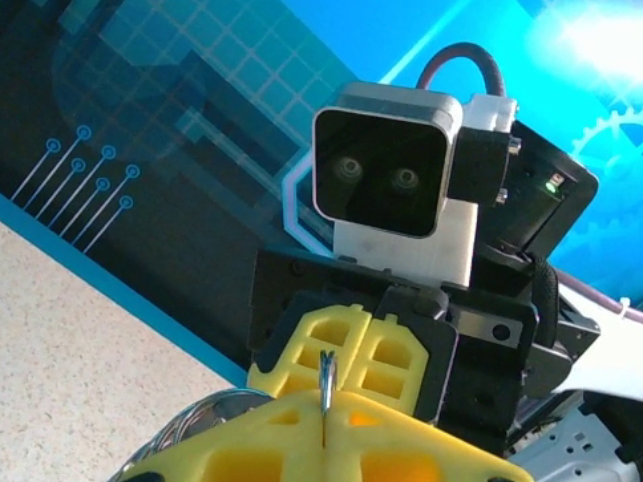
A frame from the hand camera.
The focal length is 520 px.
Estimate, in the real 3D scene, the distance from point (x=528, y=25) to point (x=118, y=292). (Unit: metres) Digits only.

0.61

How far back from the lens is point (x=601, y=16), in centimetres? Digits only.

61

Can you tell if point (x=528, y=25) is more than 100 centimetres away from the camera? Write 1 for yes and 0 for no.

0

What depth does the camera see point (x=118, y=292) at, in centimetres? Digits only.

69

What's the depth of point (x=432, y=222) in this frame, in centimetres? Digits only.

16

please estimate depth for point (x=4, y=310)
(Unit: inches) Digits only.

20

